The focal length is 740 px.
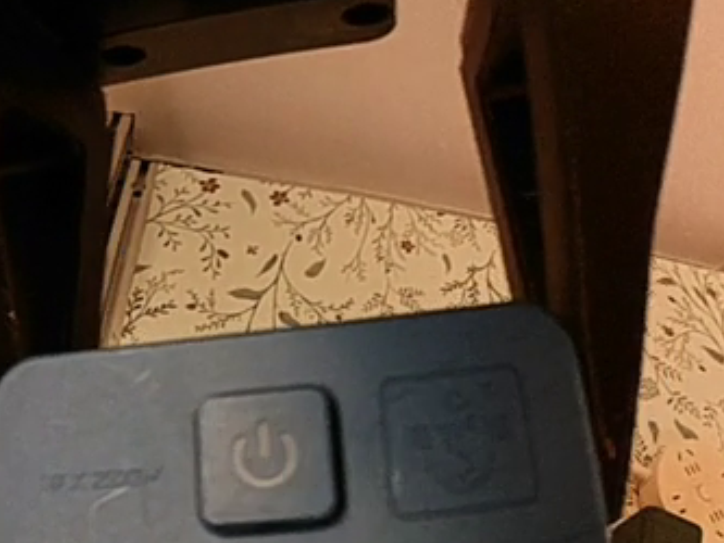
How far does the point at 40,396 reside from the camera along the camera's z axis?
67mm

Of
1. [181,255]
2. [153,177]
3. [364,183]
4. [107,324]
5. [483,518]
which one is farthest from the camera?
[364,183]

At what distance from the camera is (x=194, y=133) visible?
705mm

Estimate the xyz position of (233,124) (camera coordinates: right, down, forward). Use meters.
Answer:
(-0.123, -0.142, 0.700)

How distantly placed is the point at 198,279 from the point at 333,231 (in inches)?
5.31

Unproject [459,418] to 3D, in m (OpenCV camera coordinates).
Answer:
(0.009, 0.013, 0.064)

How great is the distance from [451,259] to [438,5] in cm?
22.8

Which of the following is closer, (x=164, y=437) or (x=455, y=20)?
(x=164, y=437)

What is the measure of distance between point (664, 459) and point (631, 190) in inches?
23.68

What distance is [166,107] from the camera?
681mm

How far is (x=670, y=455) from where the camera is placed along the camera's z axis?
0.60 meters

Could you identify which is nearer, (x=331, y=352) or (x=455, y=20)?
(x=331, y=352)

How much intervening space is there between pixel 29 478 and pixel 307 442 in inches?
1.08

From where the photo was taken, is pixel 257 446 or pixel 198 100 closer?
pixel 257 446

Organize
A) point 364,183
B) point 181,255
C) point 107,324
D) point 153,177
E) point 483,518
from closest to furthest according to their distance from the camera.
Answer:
point 483,518 < point 107,324 < point 181,255 < point 153,177 < point 364,183

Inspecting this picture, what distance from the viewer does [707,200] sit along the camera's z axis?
30.61 inches

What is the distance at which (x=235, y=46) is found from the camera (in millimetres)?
118

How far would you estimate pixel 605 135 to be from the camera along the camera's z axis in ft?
0.23

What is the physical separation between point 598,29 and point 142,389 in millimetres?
55

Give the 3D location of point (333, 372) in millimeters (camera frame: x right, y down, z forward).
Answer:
(-3, 9, 67)

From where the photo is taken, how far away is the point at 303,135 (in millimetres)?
712

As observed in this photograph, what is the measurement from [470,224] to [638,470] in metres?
0.28

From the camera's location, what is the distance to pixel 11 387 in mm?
68
